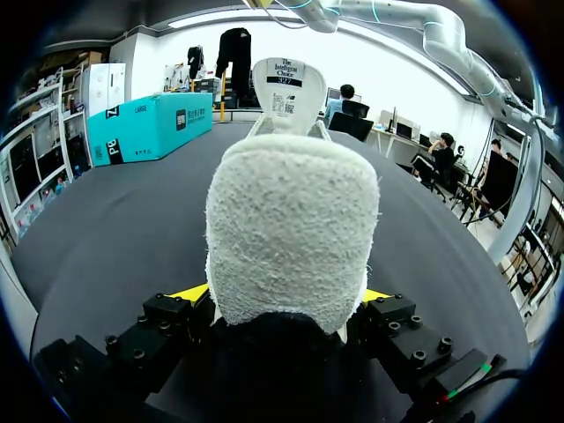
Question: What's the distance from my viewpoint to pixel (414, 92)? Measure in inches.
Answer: 92.6

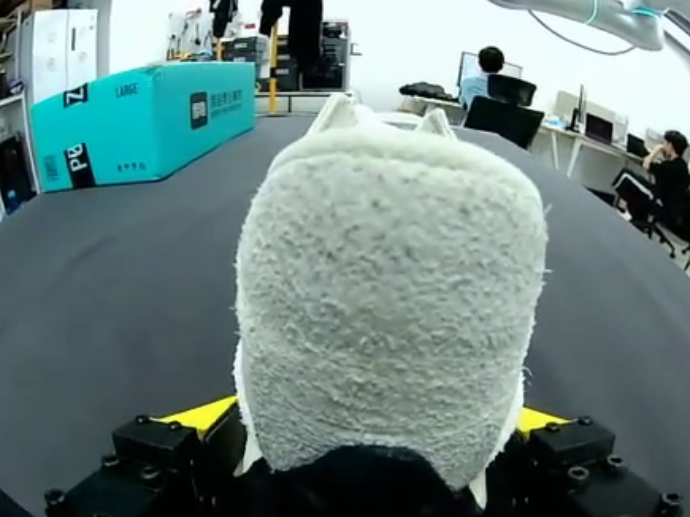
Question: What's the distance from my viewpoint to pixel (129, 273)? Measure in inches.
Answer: 8.3

